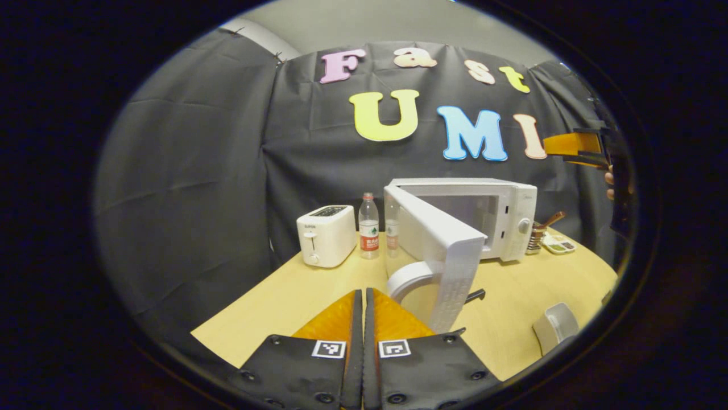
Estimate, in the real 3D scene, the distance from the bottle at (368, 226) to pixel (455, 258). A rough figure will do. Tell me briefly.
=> About 475 millimeters, straight-line.
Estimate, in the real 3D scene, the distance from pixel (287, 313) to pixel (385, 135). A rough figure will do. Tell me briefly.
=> About 849 millimeters, straight-line.
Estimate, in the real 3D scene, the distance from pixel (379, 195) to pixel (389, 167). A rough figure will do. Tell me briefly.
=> About 155 millimeters, straight-line.
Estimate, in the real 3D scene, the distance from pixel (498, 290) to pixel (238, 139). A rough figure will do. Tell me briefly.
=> About 1181 millimeters, straight-line.
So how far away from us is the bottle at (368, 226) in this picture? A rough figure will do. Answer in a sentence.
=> The depth is 586 millimeters.
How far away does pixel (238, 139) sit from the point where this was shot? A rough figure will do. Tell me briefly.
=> About 670 millimeters from the camera.
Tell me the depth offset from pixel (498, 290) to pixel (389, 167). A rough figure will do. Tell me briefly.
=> 492 millimeters farther.
